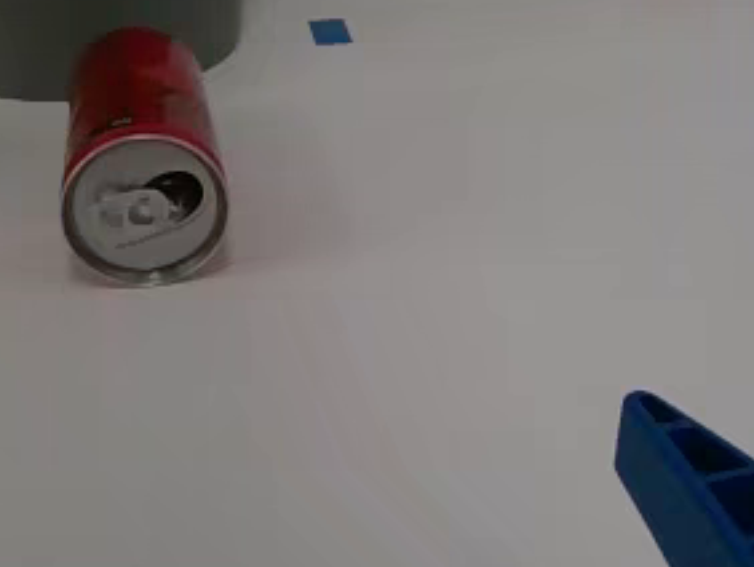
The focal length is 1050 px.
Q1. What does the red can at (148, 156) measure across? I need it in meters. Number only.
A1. 0.048

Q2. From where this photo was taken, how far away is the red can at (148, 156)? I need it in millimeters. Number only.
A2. 320

